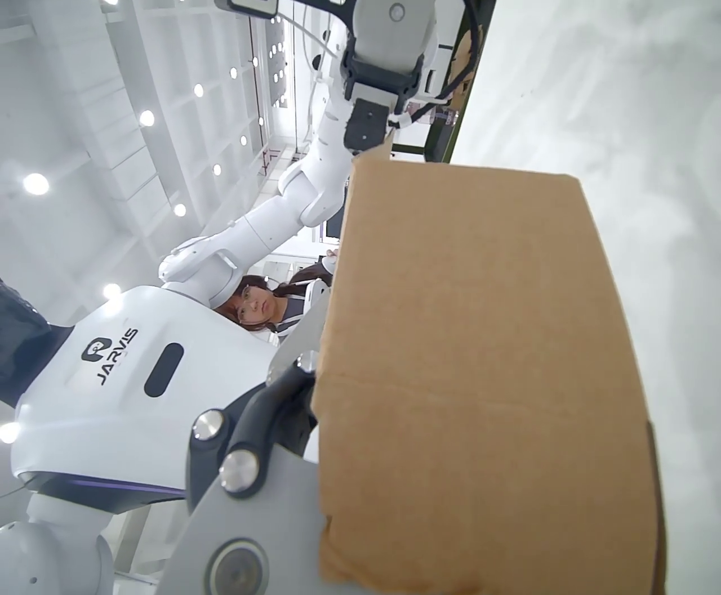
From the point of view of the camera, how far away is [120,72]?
3.627 m

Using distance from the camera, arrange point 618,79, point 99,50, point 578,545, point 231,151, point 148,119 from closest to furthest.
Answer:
point 578,545
point 618,79
point 99,50
point 148,119
point 231,151

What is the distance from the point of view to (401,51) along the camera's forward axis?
0.494ft

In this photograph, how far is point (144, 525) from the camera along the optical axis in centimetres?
356.6

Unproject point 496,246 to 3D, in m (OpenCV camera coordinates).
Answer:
(0.042, -0.011, 0.076)

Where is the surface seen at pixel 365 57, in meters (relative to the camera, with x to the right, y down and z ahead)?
(0.008, -0.135, 0.155)

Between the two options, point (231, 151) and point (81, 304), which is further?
point (231, 151)

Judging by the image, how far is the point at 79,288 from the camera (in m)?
3.582

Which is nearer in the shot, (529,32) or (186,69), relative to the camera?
(529,32)

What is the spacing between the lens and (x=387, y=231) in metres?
0.079

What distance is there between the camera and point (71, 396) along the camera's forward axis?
0.268 metres

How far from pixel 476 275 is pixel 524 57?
450 mm

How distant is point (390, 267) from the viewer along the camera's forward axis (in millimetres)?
72

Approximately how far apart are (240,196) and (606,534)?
7233mm

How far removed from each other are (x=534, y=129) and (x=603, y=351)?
1.223 ft

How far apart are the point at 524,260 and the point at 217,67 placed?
284.40 inches

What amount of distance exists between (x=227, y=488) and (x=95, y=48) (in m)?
5.642

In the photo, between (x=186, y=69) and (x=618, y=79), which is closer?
(x=618, y=79)

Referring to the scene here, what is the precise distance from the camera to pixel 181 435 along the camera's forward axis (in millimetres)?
303

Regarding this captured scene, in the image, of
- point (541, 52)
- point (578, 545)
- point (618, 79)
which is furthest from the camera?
point (541, 52)

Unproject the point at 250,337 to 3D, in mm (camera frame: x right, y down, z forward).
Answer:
(-165, 88, 432)

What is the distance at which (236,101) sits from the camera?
5.837 metres
